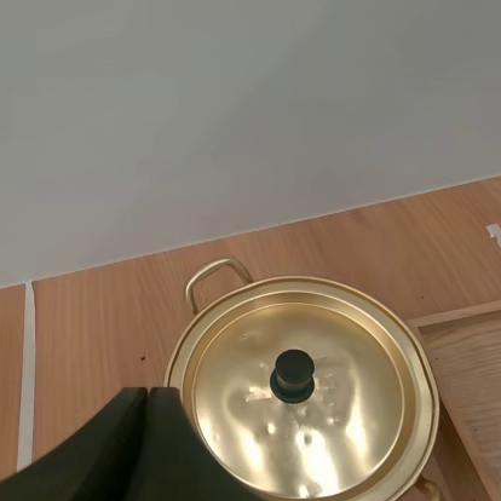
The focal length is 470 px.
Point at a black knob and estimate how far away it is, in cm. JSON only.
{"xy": [294, 376], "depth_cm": 27.8}
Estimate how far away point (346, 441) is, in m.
0.277
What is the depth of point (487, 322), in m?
0.376
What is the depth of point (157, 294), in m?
0.454
